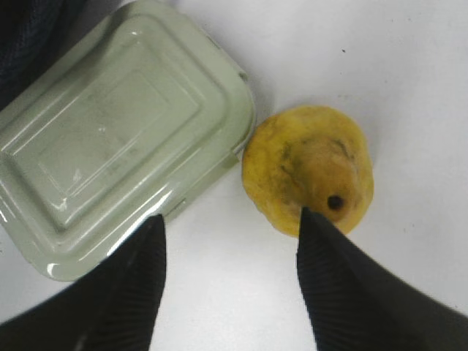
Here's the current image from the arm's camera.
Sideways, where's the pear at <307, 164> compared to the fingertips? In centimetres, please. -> About 3.3 centimetres to the right, I think.
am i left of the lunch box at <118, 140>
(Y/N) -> N.
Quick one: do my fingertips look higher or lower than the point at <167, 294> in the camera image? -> The fingertips are higher in the camera image.
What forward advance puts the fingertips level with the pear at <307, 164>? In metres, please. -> About 0.039 metres.
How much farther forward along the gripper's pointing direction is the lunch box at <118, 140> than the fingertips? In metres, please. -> Roughly 0.070 metres.
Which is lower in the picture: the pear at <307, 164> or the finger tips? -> In the picture, the finger tips appear lower than the pear at <307, 164>.
